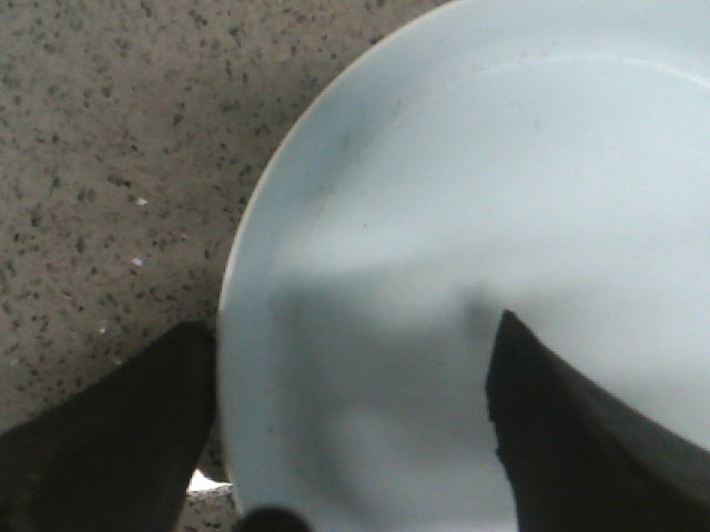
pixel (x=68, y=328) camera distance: 13.8 cm.
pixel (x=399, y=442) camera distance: 13.6 cm.
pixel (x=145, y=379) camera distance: 9.2 cm.
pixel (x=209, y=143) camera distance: 14.5 cm.
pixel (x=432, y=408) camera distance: 13.7 cm.
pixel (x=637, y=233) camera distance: 14.3 cm.
